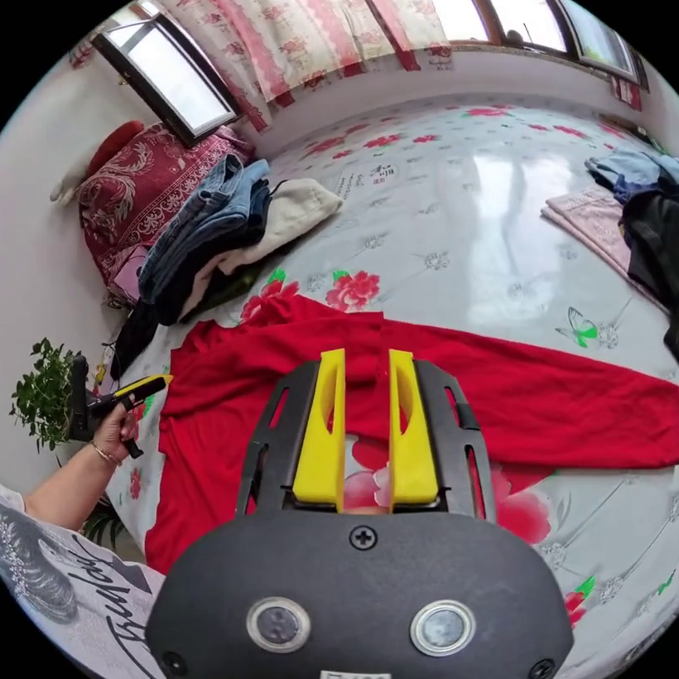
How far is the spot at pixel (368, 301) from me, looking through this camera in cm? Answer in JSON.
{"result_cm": 31.5}
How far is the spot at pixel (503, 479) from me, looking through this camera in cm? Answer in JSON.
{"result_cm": 14.7}
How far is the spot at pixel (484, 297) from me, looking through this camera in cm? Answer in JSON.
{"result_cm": 24.4}
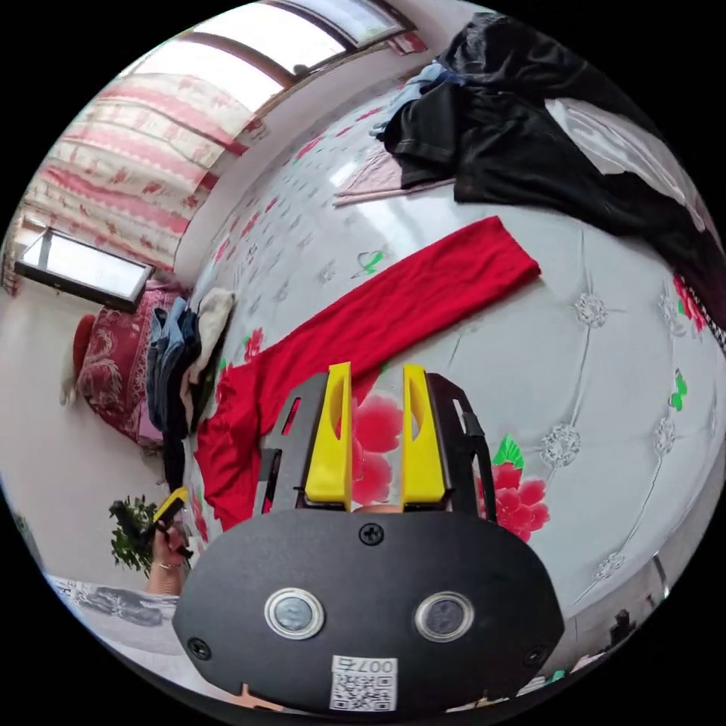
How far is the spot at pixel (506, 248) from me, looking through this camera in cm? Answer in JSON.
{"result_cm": 17.1}
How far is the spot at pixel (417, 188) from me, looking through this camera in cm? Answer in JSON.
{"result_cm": 25.4}
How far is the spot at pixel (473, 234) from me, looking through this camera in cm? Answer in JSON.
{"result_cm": 19.2}
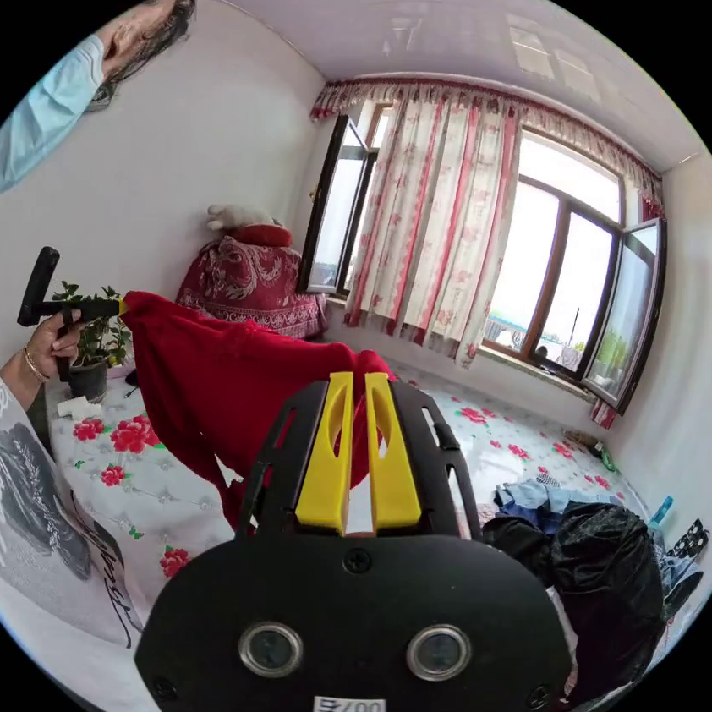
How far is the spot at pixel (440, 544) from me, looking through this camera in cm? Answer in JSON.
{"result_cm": 4.2}
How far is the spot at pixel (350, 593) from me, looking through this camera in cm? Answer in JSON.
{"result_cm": 3.3}
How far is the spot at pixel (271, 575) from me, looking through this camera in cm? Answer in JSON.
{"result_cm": 3.6}
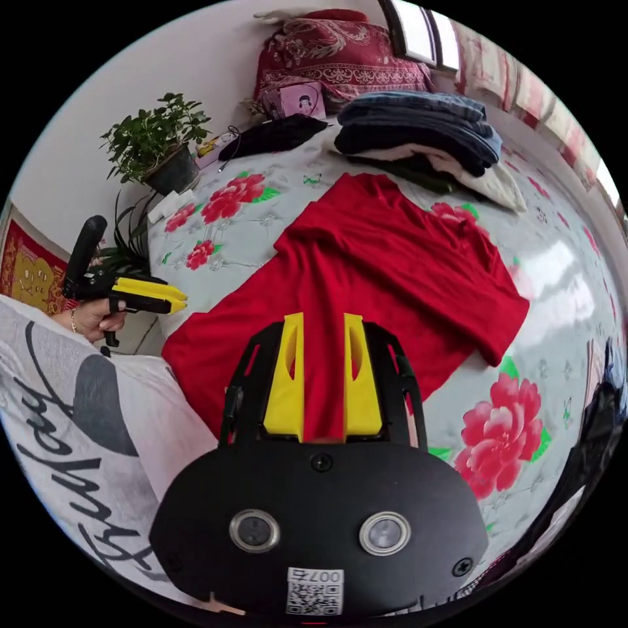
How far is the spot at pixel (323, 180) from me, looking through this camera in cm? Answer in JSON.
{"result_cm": 35.5}
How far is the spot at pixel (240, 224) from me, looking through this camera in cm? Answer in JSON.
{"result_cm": 35.5}
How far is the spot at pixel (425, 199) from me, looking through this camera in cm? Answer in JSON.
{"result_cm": 29.5}
